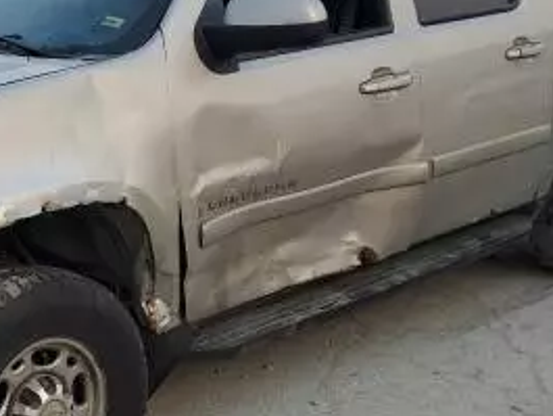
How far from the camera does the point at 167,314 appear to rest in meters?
3.39

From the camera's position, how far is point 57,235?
10.5 feet

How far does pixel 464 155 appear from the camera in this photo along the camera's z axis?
177 inches

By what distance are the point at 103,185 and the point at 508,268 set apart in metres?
3.25

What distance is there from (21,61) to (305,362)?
1.85 metres

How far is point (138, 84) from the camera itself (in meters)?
3.24

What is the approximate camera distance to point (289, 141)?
368cm

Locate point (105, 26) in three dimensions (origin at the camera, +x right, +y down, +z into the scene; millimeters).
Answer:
(-551, -587, 3472)

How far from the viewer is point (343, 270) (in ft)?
13.2

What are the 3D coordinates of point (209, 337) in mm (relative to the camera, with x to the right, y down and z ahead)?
(-218, 423, 3546)

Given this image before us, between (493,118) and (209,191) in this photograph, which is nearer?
(209,191)

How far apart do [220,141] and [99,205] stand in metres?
0.50

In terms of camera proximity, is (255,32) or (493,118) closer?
(255,32)

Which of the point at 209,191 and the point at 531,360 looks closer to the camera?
the point at 209,191

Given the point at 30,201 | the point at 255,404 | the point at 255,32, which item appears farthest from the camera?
the point at 255,404

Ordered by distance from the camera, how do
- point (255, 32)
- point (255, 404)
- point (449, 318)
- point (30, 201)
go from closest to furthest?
point (30, 201)
point (255, 32)
point (255, 404)
point (449, 318)

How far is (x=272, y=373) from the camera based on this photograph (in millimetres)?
4367

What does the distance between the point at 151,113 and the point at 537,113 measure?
88.2 inches

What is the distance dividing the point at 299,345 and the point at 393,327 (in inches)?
19.5

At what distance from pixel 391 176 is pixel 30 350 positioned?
1732 millimetres

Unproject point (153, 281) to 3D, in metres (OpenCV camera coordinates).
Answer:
(-0.38, 0.23, 3.36)

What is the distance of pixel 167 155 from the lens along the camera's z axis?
329cm

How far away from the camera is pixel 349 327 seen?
4902 mm
